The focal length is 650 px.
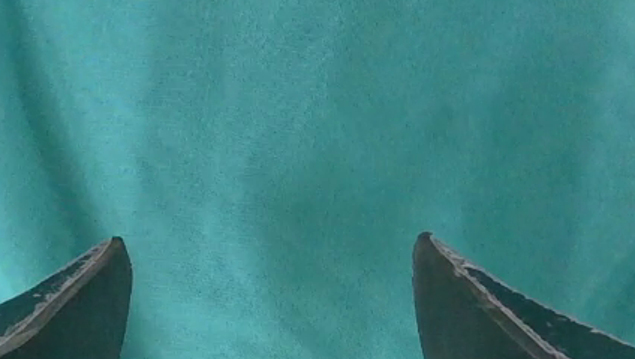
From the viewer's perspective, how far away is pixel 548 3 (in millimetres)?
171

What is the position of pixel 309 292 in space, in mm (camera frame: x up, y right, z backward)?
(-33, -3, -188)

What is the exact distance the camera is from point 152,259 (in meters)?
0.197

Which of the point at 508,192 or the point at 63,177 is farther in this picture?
the point at 63,177

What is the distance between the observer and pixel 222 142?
7.48 inches

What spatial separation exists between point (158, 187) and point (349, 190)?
0.193 feet

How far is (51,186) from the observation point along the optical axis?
202mm

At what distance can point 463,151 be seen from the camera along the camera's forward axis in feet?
0.580

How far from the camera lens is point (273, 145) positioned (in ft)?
0.614

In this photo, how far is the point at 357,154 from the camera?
182 mm

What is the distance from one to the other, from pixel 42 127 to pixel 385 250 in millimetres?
114

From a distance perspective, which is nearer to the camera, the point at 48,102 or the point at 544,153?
the point at 544,153

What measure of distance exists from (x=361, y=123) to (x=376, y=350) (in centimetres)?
6.4

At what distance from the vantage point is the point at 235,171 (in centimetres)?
19.0

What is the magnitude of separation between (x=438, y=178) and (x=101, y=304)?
96 mm

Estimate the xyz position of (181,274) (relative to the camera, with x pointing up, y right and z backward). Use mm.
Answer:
(-29, -41, -195)

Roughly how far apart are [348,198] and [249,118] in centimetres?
3.7

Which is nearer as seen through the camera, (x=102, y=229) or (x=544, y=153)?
(x=544, y=153)

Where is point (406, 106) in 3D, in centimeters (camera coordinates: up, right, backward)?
(2.0, 2.4, -17.9)

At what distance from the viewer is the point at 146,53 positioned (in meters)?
0.193

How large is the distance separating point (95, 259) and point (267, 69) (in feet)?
0.269
